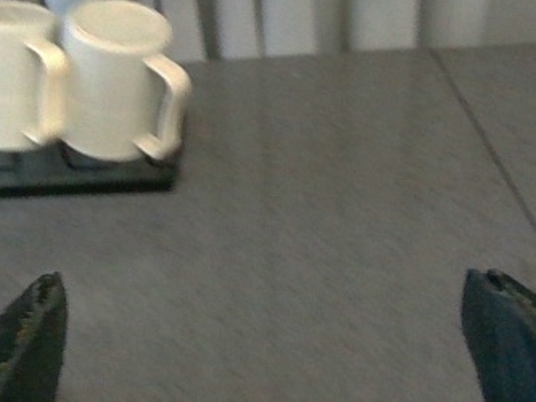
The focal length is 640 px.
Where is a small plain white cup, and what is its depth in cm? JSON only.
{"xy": [8, 66], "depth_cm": 46.0}
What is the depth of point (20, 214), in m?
0.521
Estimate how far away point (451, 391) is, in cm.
34.9
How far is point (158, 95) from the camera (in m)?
0.466
